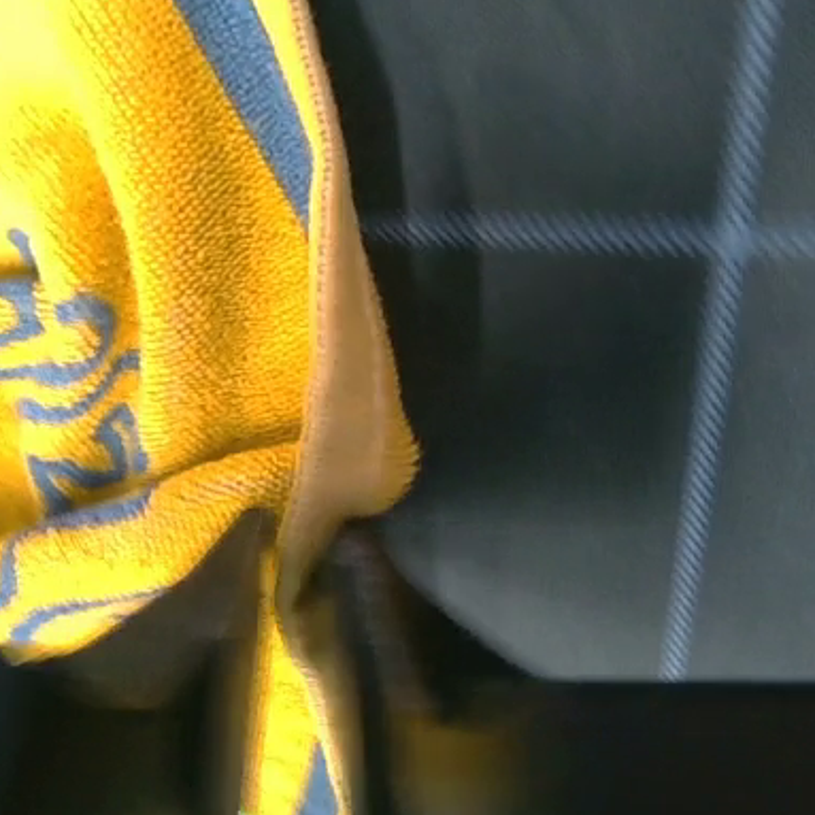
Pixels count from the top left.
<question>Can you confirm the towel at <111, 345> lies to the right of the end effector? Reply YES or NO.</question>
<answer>NO</answer>
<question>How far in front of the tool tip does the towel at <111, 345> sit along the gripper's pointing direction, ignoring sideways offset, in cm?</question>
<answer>Approx. 2.4 cm</answer>
